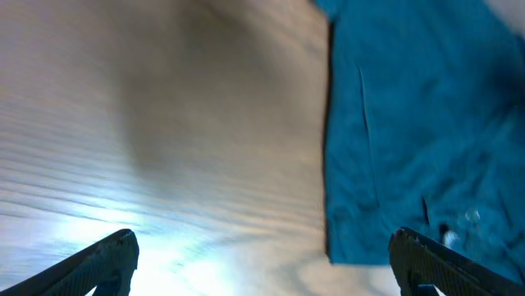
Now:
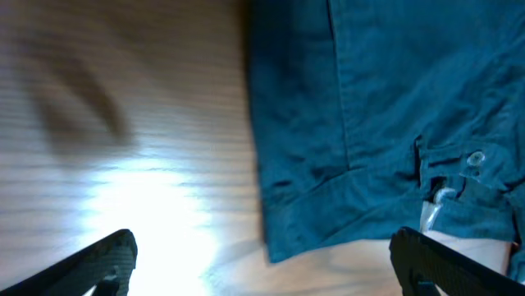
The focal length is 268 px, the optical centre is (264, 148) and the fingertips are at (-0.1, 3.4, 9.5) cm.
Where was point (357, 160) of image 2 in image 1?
[384, 202]
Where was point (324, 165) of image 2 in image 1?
[365, 202]
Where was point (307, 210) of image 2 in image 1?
[356, 229]
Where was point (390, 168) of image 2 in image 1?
[406, 211]
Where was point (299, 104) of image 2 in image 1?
[350, 163]
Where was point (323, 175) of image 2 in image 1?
[364, 208]
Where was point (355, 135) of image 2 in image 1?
[382, 185]
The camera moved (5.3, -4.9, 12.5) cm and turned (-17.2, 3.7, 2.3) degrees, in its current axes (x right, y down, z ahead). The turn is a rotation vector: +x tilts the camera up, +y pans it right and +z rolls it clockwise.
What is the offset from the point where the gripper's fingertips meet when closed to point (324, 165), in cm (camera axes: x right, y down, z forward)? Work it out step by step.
Same point in image 1: (365, 202)
Lens distortion: small
With the camera's turn undone = (365, 202) rotated by (17.2, -3.7, -2.3) degrees = (345, 117)
Disparity in y = 117 − 165 = -48 px
Pixels from centre = 117 − 148 = -31 px
Depth = (focal length × move down − pixels from centre × move ahead) ÷ disparity = (268 × (-4.9) − (-31) × 12.5) ÷ (-48) = (-1313.2 − (-387.5)) ÷ (-48) = -925.7 ÷ (-48) = 19.3 cm
Right of the camera = (x − centre x) × depth ÷ focal length = (324 − 264) × 19.3 ÷ 268 = 4.3 cm
Down from the camera = (y − centre y) × depth ÷ focal length = (165 − 148) × 19.3 ÷ 268 = 1.2 cm
From the fingertips = (right, down, depth) − fingertips = (4.3, 1.2, 19.3) − (-0.1, 3.4, 9.5) = (4.4, -2.2, 9.8) cm
Is that point where the fingertips would close? no
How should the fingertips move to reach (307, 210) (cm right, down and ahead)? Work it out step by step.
Same point in image 1: (356, 229)
Lens distortion: small
With the camera's turn undone = (356, 229) rotated by (17.2, -3.7, -2.3) degrees = (335, 142)
Disparity in y = 142 − 210 = -68 px
Pixels from centre = 142 − 148 = -6 px
Depth = (focal length × move down − pixels from centre × move ahead) ÷ disparity = (268 × (-4.9) − (-6) × 12.5) ÷ (-68) = (-1313.2 − (-75)) ÷ (-68) = -1238.2 ÷ (-68) = 18.2 cm
Right of the camera = (x − centre x) × depth ÷ focal length = (307 − 264) × 18.2 ÷ 268 = 2.9 cm
Down from the camera = (y − centre y) × depth ÷ focal length = (210 − 148) × 18.2 ÷ 268 = 4.2 cm
From the fingertips = (right, down, depth) − fingertips = (2.9, 4.2, 18.2) − (-0.1, 3.4, 9.5) = (3.0, 0.8, 8.7) cm
Is that point where the fingertips would close? no
